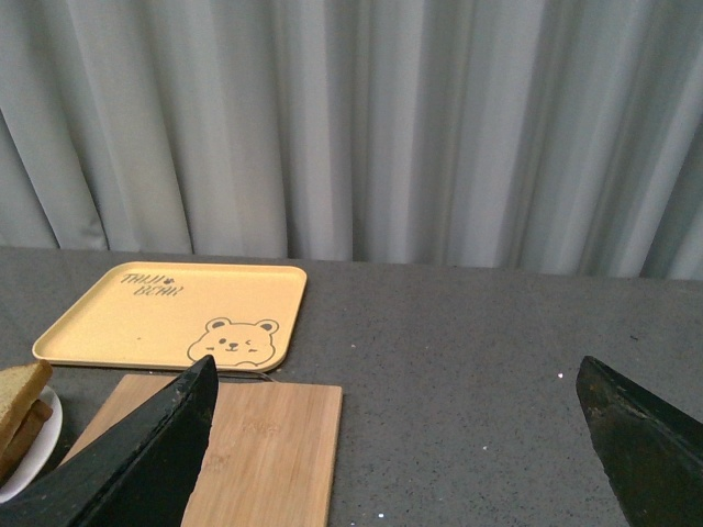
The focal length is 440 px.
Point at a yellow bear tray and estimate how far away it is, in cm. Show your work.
Position in the image: (152, 313)
Edges: (65, 313), (294, 319)
Size in pixels = √((294 - 65)² + (319 - 313)²) = 229 px
Actual size ≈ 31.1 cm
Depth = focal length × actual size / size in pixels = 440 × 31.1 / 229 = 59.8 cm
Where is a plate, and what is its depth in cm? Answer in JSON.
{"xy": [40, 450], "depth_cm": 38.6}
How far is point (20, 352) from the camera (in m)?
0.535
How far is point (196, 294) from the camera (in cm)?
64.0
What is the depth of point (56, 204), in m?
0.700
